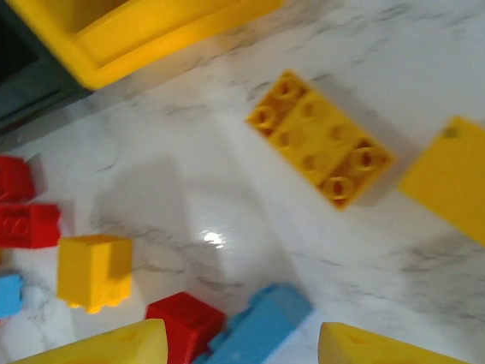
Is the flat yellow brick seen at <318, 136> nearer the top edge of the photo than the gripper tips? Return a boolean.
True.
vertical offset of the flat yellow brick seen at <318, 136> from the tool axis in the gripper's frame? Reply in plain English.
In the wrist camera image, the vertical offset of the flat yellow brick seen at <318, 136> from the gripper's pointing line is 3.9 cm up.
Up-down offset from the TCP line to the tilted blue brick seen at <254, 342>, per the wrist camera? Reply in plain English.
From the hand camera's perspective, the tilted blue brick seen at <254, 342> is offset from the gripper centerline by 4.4 cm down.
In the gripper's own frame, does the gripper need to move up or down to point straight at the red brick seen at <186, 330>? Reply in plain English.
In gripper coordinates, pointing straight at the red brick seen at <186, 330> requires the gripper to move down.
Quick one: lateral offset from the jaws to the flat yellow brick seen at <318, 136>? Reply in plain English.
Compared with the fingertips, the flat yellow brick seen at <318, 136> sits off to the side by 3.2 cm right.
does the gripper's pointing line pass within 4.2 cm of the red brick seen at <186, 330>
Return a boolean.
false
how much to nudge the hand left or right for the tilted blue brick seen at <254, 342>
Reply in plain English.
I need to move sideways to line up with the tilted blue brick seen at <254, 342>, and the move is 0.5 cm right.
